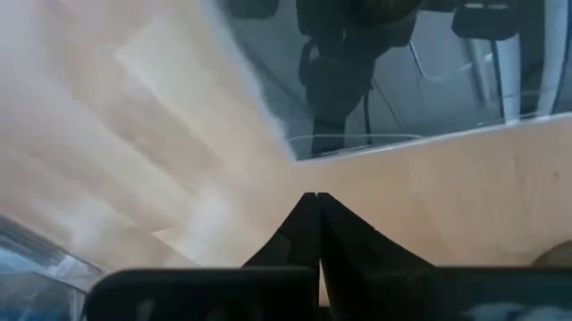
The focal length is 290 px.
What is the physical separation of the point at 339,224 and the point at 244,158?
9.7 centimetres

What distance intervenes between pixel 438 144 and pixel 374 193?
0.045 meters

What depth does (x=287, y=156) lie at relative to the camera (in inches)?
6.17

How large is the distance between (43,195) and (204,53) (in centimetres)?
22.3

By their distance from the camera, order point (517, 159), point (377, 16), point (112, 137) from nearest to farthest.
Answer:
1. point (377, 16)
2. point (517, 159)
3. point (112, 137)

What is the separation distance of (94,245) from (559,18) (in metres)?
0.378

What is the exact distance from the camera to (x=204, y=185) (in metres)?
0.189

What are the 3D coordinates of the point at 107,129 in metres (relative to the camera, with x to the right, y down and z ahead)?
(-0.105, -0.017, 0.170)

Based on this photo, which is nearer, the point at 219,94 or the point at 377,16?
the point at 377,16

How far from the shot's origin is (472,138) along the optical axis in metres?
0.127

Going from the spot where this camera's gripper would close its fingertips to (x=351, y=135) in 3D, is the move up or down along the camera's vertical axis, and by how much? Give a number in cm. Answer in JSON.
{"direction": "up", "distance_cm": 3.0}

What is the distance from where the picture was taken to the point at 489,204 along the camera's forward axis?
0.153 metres

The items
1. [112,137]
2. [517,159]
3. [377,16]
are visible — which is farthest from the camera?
[112,137]

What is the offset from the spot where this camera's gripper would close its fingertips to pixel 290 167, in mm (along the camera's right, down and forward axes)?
(-8, -14, 53)

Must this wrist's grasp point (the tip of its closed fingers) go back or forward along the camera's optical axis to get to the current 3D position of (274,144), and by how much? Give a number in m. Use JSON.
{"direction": "forward", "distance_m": 0.044}

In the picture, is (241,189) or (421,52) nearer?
(421,52)

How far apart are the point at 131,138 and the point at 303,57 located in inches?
4.63

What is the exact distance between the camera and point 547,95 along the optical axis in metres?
0.106

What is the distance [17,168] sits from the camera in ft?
0.724

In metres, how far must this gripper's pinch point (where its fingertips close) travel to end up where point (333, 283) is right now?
0.037

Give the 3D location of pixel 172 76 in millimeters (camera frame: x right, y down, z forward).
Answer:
(-52, -39, 135)

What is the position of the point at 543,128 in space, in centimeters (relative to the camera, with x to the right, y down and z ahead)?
(10.7, -1.2, 11.7)

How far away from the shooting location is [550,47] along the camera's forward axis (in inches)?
3.74

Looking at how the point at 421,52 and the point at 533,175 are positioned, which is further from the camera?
the point at 533,175

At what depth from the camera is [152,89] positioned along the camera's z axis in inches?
5.63

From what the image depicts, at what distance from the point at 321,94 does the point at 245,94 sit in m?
0.036

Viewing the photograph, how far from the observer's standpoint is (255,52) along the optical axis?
4.65 inches
